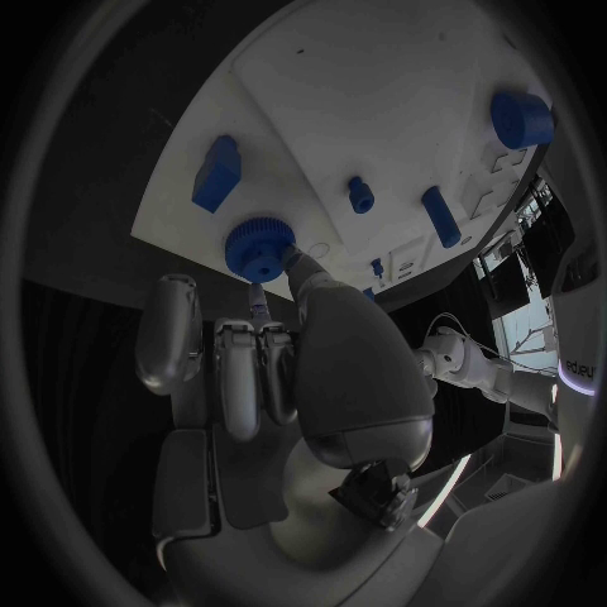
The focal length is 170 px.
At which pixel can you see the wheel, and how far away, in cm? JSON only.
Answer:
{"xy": [259, 245], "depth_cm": 11.8}

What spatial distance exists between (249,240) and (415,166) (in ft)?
0.389

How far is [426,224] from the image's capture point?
0.159 m

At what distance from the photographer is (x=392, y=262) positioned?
0.711ft

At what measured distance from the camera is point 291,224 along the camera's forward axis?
0.129 m

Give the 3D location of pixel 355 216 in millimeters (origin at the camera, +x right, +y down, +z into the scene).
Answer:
(42, -51, 116)

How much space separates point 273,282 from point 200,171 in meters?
0.147

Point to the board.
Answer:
[367,90]

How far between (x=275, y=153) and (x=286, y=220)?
0.048 m

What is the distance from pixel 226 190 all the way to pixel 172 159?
40 mm

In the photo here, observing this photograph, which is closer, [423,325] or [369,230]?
[369,230]

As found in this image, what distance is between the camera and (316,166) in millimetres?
76

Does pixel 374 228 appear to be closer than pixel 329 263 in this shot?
Yes

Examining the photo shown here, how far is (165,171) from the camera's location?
0.064 metres

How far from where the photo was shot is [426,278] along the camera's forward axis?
0.364 metres

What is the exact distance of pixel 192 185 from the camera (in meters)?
0.078

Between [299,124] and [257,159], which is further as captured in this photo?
[257,159]

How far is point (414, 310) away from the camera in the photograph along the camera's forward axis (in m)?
1.213

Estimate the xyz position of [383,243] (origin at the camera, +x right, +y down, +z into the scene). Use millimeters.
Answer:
(100, -56, 182)
